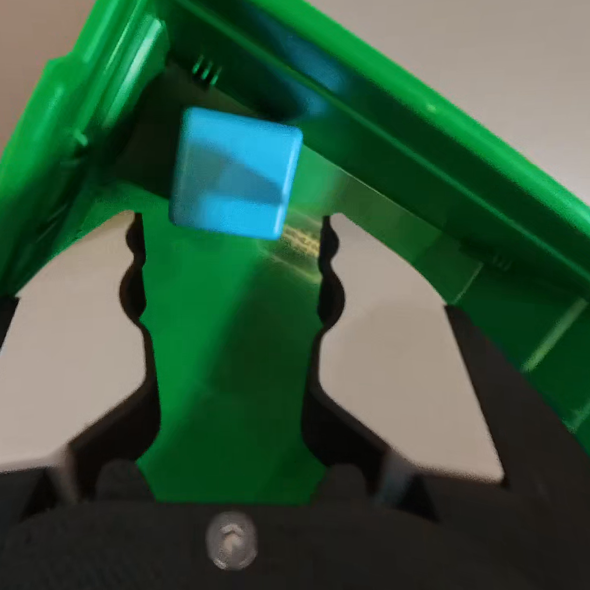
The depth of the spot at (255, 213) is 15 cm.
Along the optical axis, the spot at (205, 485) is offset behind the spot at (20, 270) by 14 cm.
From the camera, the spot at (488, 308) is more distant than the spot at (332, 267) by 12 cm.
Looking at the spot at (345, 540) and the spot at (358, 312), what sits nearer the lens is the spot at (345, 540).
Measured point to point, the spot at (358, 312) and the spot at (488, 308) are 16 cm apart.
